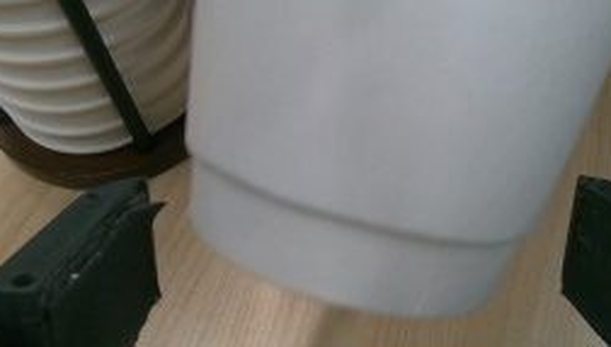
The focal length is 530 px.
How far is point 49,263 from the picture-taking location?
6.9 cm

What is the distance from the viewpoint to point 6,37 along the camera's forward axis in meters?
0.158

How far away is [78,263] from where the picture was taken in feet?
0.234

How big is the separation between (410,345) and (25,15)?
161 millimetres

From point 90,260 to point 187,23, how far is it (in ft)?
0.483

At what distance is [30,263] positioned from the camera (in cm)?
6.9

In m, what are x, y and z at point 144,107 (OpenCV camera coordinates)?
(-0.061, -0.025, 0.199)

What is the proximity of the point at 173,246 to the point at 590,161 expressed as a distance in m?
0.174

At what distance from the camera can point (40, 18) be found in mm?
154

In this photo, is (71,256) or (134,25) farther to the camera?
(134,25)

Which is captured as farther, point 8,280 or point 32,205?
point 32,205

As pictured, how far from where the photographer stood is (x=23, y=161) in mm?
210

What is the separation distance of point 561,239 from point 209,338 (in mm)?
136

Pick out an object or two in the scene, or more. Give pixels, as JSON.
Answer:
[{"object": "black wire holder", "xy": [86, 30]}, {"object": "cup", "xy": [396, 88]}]

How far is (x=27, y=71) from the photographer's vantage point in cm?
17.2

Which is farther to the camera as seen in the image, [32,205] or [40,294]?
[32,205]

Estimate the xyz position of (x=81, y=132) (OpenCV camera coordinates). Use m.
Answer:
(-0.085, -0.016, 0.198)

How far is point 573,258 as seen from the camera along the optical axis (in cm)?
9.6
